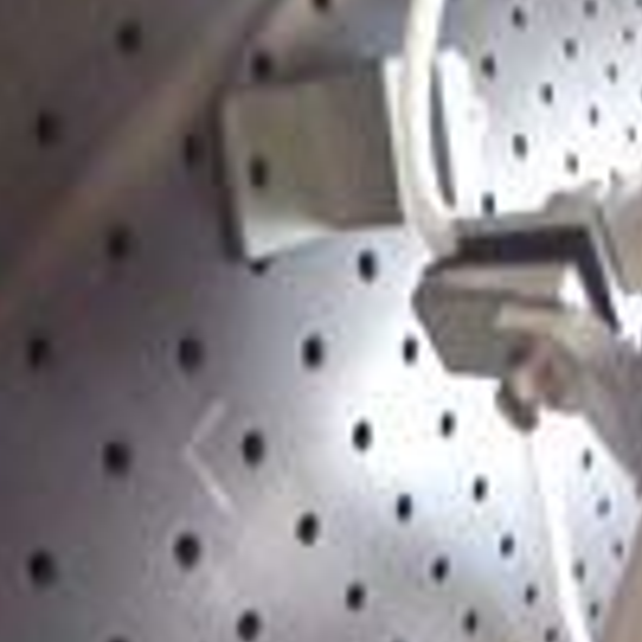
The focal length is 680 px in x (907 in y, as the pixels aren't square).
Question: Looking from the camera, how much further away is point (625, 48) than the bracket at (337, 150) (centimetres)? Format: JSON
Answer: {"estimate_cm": 10.9}

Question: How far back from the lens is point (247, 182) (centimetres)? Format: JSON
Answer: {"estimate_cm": 15.4}

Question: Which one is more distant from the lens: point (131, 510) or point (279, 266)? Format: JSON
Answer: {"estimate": "point (279, 266)"}

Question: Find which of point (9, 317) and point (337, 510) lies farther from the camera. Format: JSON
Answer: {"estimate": "point (337, 510)"}

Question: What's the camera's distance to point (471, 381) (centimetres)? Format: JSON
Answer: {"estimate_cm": 21.0}

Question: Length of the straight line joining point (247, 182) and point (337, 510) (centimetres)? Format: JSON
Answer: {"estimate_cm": 7.0}

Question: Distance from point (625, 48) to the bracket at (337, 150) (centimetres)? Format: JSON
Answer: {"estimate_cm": 18.3}

